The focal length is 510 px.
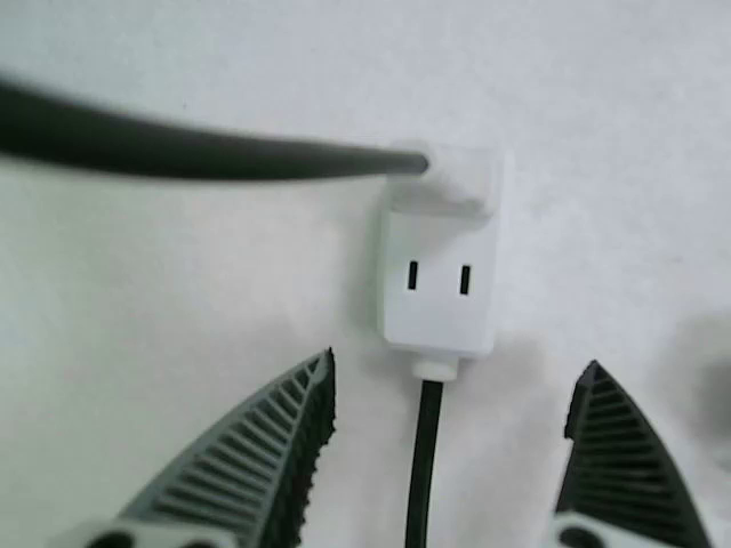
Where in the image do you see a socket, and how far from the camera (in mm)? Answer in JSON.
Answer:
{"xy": [436, 280], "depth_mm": 130}

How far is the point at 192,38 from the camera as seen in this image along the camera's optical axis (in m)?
0.15

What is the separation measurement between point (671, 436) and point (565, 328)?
1.41 inches

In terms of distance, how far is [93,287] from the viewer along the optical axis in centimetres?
15.6

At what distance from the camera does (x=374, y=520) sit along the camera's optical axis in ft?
0.45

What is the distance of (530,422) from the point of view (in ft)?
0.43

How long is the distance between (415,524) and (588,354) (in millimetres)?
63

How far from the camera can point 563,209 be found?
0.13 m

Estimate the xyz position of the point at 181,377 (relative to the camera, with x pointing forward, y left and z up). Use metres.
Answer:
(0.150, 0.054, -0.030)

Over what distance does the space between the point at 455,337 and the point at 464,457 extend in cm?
3.2

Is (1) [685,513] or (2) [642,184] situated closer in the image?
(1) [685,513]

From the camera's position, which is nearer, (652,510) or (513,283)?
(652,510)

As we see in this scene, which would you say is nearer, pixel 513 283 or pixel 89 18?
pixel 513 283

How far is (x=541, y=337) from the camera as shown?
13.2cm

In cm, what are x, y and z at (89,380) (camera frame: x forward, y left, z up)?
(15.6, 8.4, -3.2)

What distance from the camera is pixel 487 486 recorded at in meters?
0.13

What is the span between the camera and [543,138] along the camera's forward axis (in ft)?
0.43

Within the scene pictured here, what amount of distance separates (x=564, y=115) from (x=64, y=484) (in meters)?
0.18
